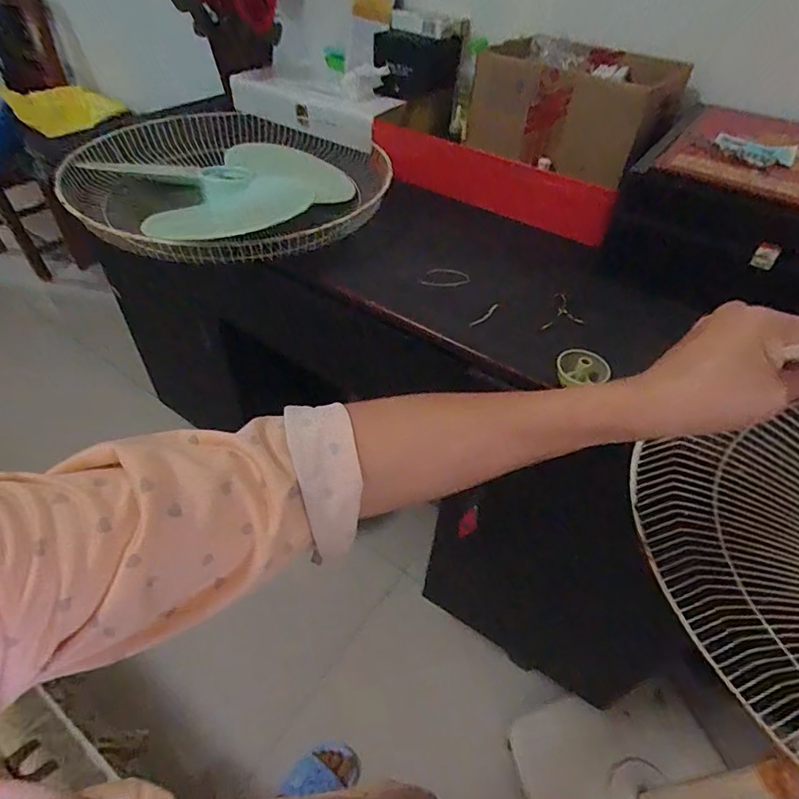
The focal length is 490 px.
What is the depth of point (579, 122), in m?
0.722
